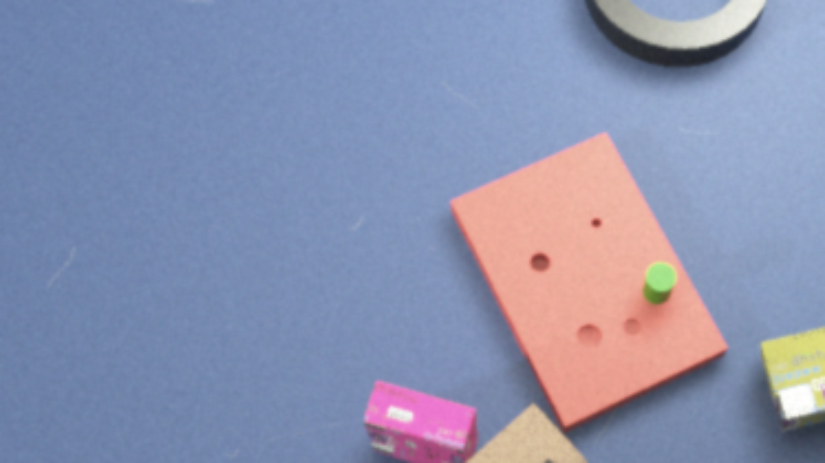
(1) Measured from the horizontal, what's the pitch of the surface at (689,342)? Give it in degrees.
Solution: 0
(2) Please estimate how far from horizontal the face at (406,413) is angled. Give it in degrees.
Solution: 0
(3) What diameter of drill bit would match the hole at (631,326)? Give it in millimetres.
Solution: 9
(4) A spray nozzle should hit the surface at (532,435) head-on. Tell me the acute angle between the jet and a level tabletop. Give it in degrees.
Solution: 90
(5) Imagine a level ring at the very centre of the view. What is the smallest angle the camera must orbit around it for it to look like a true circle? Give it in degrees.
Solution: 22
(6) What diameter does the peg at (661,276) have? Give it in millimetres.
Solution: 16
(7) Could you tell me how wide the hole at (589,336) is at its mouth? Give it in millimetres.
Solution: 13
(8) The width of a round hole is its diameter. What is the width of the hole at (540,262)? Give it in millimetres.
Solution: 11
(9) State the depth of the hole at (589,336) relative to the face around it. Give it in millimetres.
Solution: 6
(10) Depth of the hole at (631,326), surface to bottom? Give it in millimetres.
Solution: 4
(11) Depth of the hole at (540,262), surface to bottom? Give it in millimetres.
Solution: 10
